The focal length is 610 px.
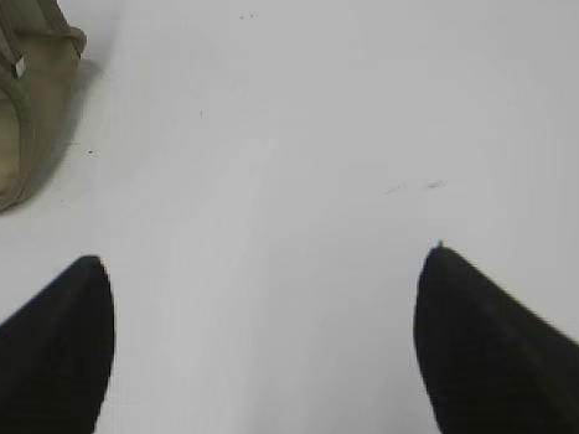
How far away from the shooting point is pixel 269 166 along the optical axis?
0.43 meters

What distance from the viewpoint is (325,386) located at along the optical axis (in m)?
0.35

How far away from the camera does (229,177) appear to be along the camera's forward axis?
0.42 meters

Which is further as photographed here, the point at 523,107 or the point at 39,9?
the point at 523,107

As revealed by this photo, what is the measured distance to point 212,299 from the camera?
1.225 ft

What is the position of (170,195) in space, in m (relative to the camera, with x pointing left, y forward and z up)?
(0.081, 0.413, 0.015)

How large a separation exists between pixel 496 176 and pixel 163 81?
10.18 inches

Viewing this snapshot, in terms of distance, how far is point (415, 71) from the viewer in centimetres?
47.8

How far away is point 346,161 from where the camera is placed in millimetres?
430

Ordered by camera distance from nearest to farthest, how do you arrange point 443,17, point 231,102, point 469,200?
point 469,200 < point 231,102 < point 443,17

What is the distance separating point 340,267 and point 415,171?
93 millimetres

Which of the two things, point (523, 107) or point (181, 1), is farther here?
point (181, 1)

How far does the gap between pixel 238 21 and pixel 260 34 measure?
25mm

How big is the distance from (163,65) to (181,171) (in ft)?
0.36

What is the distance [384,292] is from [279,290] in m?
0.06

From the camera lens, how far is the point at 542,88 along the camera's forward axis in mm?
470

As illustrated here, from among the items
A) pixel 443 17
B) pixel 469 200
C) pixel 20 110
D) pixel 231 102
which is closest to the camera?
pixel 20 110

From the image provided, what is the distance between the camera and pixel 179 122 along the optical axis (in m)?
0.45

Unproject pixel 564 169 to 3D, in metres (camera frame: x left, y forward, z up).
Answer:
(-0.191, 0.430, 0.034)

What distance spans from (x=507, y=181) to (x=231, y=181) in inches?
7.48

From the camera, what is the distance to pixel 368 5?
1.707 feet

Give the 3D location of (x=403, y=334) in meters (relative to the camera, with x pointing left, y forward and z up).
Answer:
(-0.067, 0.364, -0.068)
